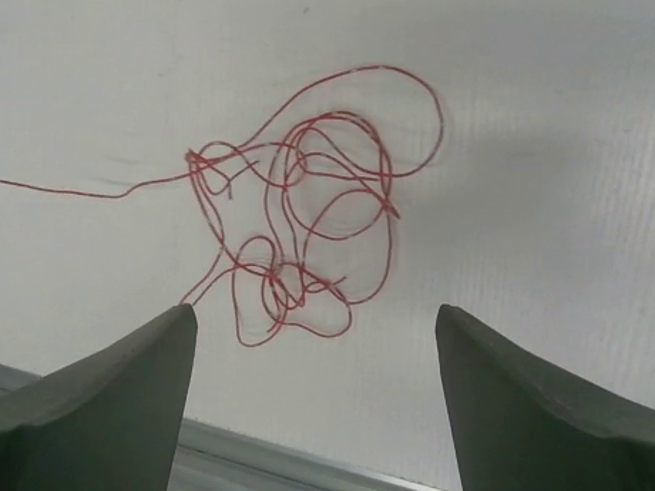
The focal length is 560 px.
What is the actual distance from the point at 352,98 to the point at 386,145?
31 mm

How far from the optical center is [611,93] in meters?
0.250

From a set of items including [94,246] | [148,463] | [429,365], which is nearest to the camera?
[148,463]

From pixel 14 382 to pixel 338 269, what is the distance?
298 millimetres

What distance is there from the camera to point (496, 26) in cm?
26.2

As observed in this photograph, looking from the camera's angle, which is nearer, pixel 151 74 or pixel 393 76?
pixel 393 76

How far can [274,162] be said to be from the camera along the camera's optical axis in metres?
0.315

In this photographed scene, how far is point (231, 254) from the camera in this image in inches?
13.27

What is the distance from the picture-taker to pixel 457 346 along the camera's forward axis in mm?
129

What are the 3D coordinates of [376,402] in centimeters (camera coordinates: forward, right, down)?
(32.2, 2.8, 9.1)

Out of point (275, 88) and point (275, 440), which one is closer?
point (275, 88)

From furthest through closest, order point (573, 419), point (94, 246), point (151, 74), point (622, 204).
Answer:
point (94, 246)
point (151, 74)
point (622, 204)
point (573, 419)

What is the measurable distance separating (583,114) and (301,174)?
5.67 inches

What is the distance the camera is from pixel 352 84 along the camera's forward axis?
29.1 cm

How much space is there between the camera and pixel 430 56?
27.4cm

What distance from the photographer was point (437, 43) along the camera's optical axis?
27.2cm

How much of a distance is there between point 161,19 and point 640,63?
252 millimetres

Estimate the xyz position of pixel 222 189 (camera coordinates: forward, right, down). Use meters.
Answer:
(0.330, -0.062, -0.033)

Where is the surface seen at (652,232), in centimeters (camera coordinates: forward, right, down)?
(25.5, 14.8, -0.6)

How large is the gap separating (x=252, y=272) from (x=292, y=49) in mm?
129

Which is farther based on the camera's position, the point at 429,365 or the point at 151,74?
the point at 151,74

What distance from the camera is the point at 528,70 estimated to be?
26.0 cm

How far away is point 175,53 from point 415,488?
11.48 inches
